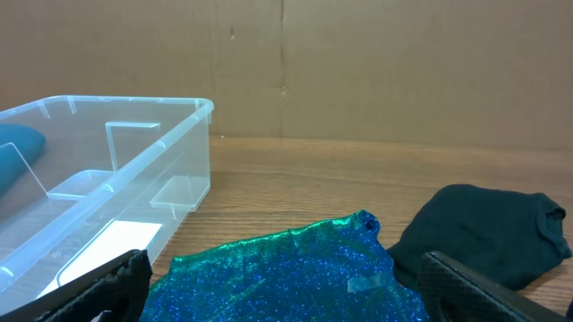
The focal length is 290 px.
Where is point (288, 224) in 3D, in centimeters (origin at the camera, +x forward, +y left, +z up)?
(38.2, -0.6, -8.6)

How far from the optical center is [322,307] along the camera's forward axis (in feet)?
0.819

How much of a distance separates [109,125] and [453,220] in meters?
0.499

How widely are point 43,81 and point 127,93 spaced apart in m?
0.207

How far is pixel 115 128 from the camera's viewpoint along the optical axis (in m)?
0.450

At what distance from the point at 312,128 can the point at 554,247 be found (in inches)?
16.77

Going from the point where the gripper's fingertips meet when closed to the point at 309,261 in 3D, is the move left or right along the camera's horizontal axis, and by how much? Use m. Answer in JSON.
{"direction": "right", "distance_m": 0.026}

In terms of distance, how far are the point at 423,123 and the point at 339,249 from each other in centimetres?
40.7

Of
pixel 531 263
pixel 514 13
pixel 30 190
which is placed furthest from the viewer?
pixel 514 13

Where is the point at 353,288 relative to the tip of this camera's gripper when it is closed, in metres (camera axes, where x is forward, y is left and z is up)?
(0.168, -0.063, -0.082)

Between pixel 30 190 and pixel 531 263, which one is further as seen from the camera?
pixel 30 190

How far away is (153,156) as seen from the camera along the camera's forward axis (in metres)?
0.276

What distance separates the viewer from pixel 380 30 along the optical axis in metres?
0.531

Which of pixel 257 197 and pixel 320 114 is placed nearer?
pixel 257 197

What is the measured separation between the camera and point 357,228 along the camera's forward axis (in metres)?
0.315

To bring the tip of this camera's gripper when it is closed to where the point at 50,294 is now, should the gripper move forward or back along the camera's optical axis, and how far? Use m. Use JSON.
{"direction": "back", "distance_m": 0.032}

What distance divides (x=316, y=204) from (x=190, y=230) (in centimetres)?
17.7

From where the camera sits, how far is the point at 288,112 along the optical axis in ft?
2.032

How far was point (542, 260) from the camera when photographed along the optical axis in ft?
0.956

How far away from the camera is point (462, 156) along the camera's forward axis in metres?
0.542

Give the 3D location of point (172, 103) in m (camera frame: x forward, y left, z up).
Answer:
(0.430, 0.165, 0.084)

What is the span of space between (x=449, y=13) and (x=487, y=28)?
72 millimetres

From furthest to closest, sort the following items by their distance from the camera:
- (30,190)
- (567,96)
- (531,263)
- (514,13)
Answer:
(567,96)
(514,13)
(30,190)
(531,263)

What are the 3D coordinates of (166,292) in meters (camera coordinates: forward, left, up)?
(0.269, 0.110, -0.124)

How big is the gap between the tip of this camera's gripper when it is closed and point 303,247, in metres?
0.217

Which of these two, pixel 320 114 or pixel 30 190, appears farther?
pixel 320 114

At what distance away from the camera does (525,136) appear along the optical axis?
0.575m
